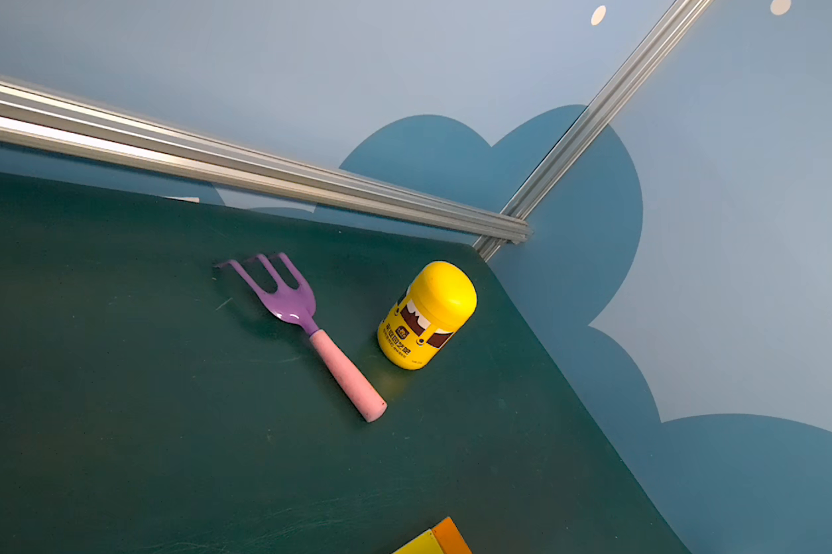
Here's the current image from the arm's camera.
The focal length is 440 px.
- required jaw opening for the yellow jar located at column 432, row 311 (centimetres): 6.4
- the yellow jar located at column 432, row 311 size along longest axis (centimetres): 12.2
- the yellow jar located at column 432, row 311 depth (from camera) (centimetres): 46.0
